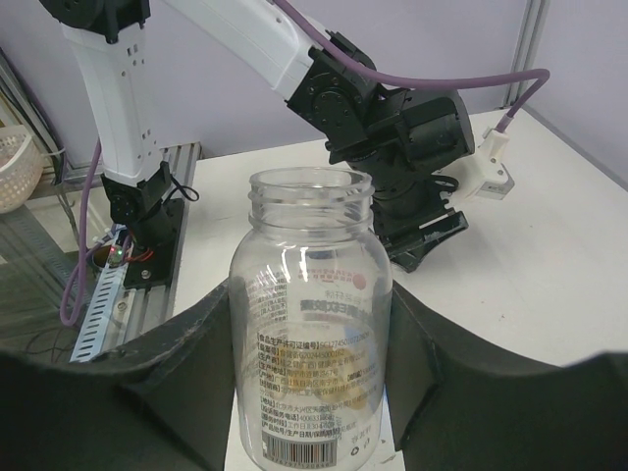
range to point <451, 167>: 0.412 metres
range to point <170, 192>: 0.673 metres
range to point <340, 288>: 0.106 metres
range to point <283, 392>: 0.108 metres
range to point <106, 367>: 0.062 metres
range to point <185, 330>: 0.090 metres
